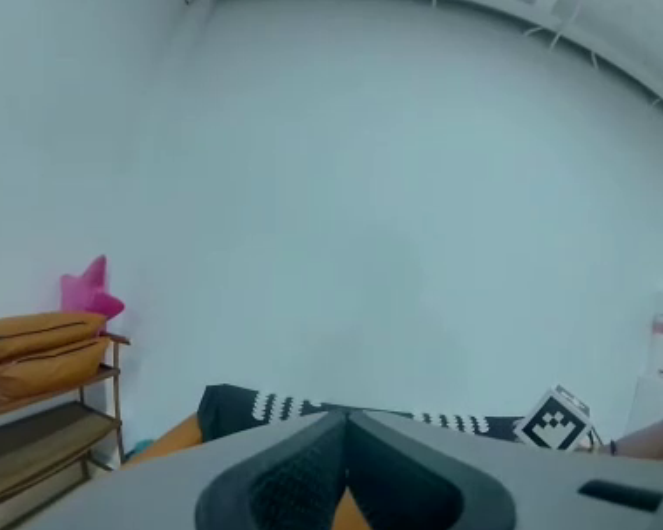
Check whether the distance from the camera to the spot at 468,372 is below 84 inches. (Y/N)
Y
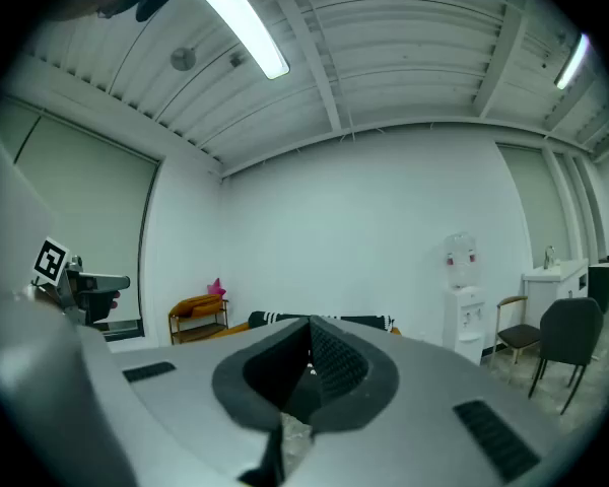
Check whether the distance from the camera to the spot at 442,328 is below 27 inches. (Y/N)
N
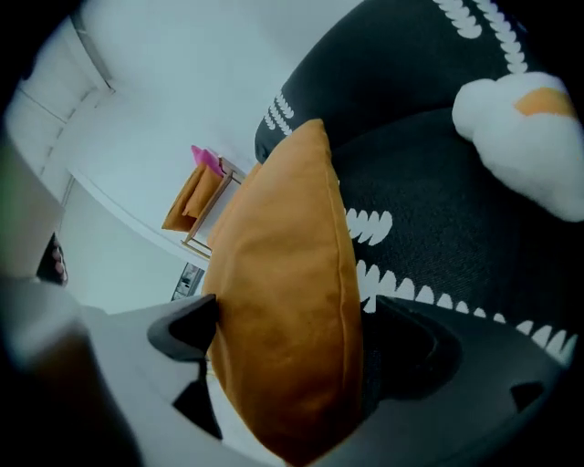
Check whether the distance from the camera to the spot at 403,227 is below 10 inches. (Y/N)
Y
